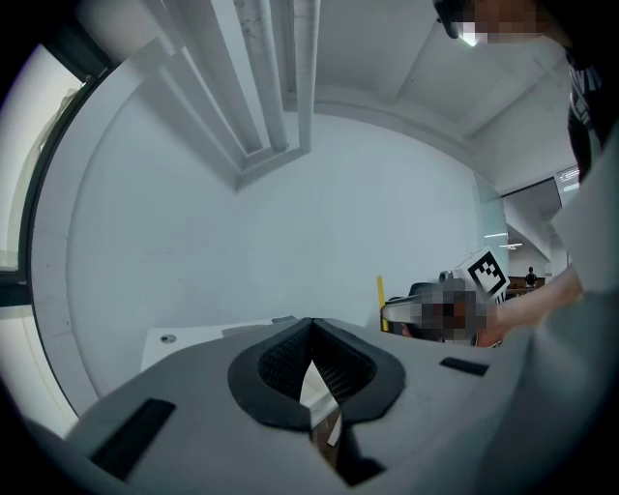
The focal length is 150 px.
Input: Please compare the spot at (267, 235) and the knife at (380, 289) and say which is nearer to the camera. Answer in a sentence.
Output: I'd say the knife at (380, 289).
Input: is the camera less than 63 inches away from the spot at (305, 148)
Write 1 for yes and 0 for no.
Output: 1
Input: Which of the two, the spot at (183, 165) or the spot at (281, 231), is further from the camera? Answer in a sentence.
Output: My answer is the spot at (281, 231).
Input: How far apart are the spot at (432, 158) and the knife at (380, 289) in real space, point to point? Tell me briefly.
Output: Best guess: 69.3 inches.
